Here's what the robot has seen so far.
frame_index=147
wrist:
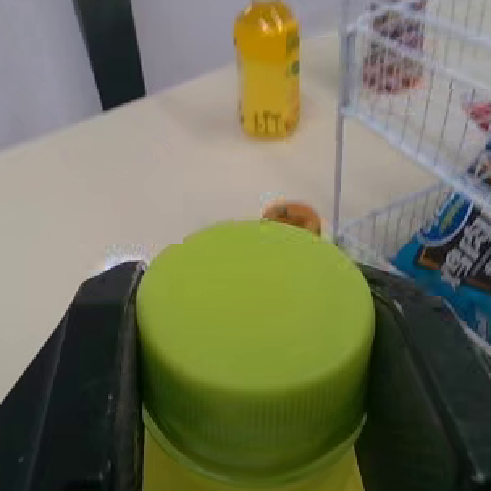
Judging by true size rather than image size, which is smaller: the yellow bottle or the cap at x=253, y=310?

cap

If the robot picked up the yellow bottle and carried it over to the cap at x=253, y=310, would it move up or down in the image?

down

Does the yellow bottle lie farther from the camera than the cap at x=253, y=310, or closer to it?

farther

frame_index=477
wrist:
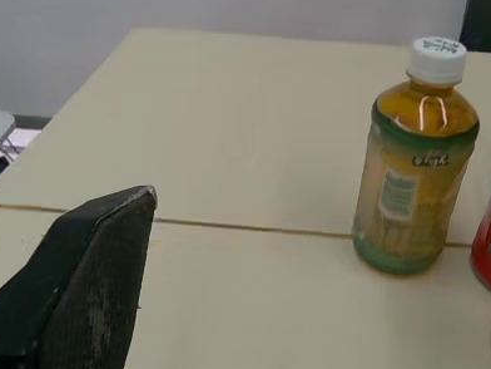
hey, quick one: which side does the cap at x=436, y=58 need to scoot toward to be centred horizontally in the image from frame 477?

left

